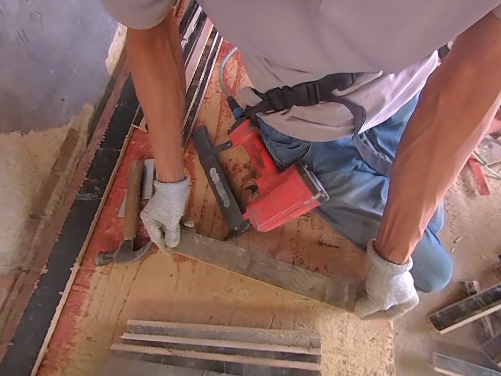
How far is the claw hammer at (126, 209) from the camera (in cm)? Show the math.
Opposite edges: (140, 160), (99, 266)
Physical size across the view ≈ 26.5 cm
Size in the image = √((140 − 99)² + (266 − 160)²) = 114 px
Focal length ≈ 220 px
Distance = focal length × physical size ÷ size in the image = 220 × 26.5 ÷ 114 = 51.1 cm
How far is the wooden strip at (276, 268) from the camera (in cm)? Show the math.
Opposite edges: (180, 238), (354, 296)
Physical size across the view ≈ 35.5 cm
Size in the image = √((354 − 180)² + (296 − 238)²) = 183 px
Distance = focal length × physical size ÷ size in the image = 220 × 35.5 ÷ 183 = 42.7 cm
